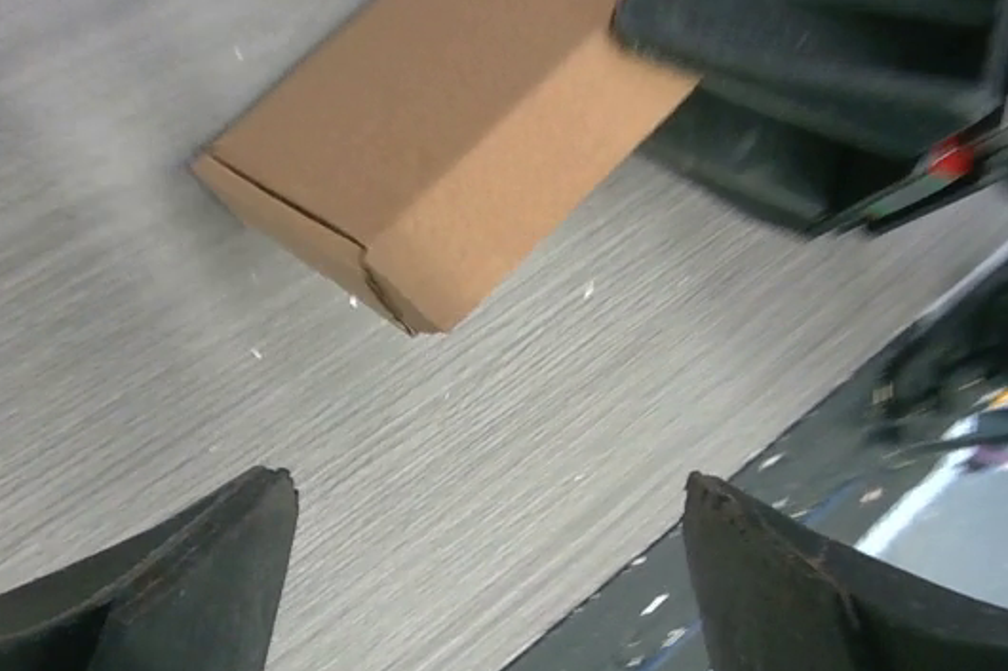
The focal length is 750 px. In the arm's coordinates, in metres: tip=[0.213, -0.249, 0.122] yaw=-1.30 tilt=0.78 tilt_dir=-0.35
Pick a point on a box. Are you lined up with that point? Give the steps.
Box: pixel (445, 130)
Where the gripper would land if lowered vertically: (317, 368)
Error right in the image ≈ 0.011 m
Error up in the image ≈ 0.070 m
Image right, in the arm's axes = (cos(yaw), sin(yaw)) = (cos(-1.30), sin(-1.30)) = (0.267, -0.964)
Image up, in the arm's axes = (-sin(yaw), cos(yaw)) = (0.964, 0.267)
Move = error right × image right + error up × image up = 0.011 × (0.267, -0.964) + 0.070 × (0.964, 0.267) = (0.070, 0.008) m
Target = tip + move = (0.213, -0.249) + (0.070, 0.008) = (0.283, -0.241) m
Distance to move = √(0.070² + 0.008²) = 0.070 m
Lined up (within 0.02 m)? 0.070 ≥ 0.02, so no
